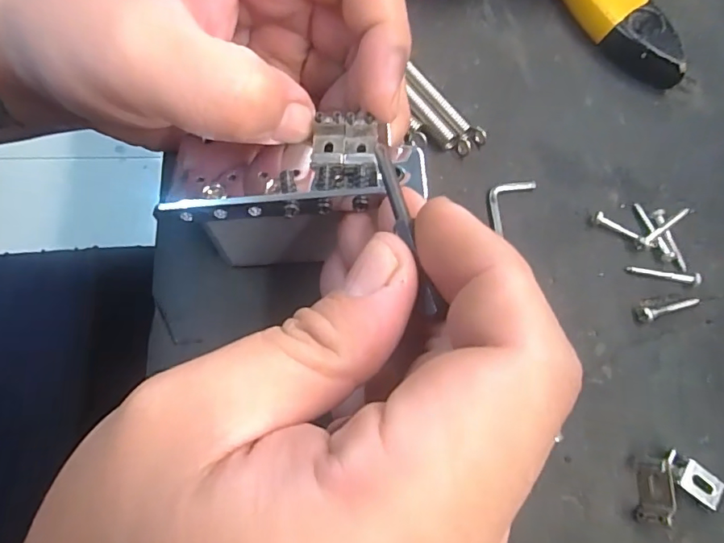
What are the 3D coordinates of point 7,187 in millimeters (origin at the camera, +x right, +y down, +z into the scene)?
(-750, -178, 1056)

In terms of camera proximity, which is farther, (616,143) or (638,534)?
(616,143)

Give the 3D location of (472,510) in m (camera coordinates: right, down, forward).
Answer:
(0.016, 0.035, 0.074)

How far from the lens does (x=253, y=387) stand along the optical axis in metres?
0.100

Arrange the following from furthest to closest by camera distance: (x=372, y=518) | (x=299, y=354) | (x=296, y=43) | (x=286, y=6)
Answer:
1. (x=296, y=43)
2. (x=286, y=6)
3. (x=299, y=354)
4. (x=372, y=518)

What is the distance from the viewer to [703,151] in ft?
0.720

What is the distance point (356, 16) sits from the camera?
0.147m

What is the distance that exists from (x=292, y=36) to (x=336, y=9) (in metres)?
0.024

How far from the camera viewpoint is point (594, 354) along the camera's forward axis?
0.615 feet

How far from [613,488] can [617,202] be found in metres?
0.113

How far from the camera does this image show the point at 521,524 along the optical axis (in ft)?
0.552

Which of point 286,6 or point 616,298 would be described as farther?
point 616,298

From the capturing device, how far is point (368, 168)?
154 mm

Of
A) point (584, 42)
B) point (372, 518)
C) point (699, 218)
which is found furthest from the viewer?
point (584, 42)

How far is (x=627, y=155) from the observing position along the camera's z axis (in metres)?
0.219

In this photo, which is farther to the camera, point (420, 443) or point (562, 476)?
point (562, 476)

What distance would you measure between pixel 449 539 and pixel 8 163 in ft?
4.089

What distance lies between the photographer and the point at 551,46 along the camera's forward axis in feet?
0.783

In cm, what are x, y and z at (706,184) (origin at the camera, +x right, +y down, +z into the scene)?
(14.8, -3.8, 21.4)

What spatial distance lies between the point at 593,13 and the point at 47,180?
3.817 ft

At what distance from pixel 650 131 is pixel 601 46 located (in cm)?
4.8

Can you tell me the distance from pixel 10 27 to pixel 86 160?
0.999 meters

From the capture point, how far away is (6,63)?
0.563 ft
